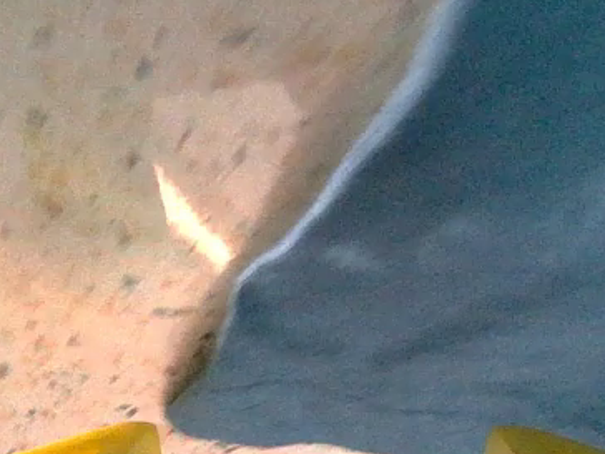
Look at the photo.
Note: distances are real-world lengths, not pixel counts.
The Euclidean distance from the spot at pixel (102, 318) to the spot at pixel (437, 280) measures 5.9 cm.
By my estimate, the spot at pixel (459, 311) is 12.2 cm from the camera.
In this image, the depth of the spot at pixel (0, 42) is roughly 7.8 cm.
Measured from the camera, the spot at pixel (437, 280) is 11.5 cm away.
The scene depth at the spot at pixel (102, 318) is 11.0 cm.
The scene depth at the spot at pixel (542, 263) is 11.7 cm.
